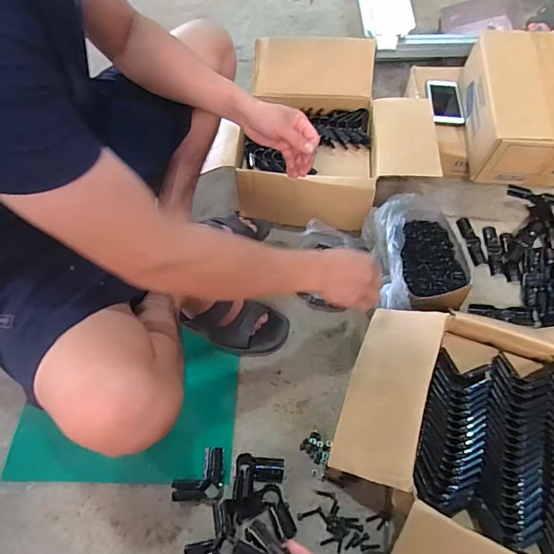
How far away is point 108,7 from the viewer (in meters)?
0.67

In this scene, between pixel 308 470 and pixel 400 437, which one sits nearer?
pixel 400 437

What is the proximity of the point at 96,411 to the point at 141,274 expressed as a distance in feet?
0.47

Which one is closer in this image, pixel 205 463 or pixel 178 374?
pixel 178 374

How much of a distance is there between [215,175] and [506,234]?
70.1 cm

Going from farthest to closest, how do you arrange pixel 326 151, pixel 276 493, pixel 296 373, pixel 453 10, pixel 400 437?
1. pixel 453 10
2. pixel 326 151
3. pixel 296 373
4. pixel 276 493
5. pixel 400 437

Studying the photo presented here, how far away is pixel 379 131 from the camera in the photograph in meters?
0.96

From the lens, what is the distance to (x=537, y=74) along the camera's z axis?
899mm

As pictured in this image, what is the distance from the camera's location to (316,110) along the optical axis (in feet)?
3.50

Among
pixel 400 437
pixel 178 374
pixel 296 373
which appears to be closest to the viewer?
pixel 178 374

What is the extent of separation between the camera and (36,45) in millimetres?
426

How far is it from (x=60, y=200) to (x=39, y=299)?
155mm

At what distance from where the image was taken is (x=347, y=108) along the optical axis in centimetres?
107.4

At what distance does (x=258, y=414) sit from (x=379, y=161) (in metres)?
0.58

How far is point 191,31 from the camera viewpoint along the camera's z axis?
77.1 centimetres

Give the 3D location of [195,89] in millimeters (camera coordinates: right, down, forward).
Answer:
(-140, -321, 733)

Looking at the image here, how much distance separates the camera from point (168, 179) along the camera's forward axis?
832mm

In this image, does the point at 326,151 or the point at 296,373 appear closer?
the point at 296,373

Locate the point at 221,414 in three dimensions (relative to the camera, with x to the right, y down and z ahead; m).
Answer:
(-0.103, 0.255, 0.790)

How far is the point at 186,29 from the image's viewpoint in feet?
2.55

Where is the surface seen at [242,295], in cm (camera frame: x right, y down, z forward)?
(-4.4, 2.4, 53.7)

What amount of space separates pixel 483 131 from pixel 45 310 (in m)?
0.88

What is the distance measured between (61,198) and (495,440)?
2.194ft
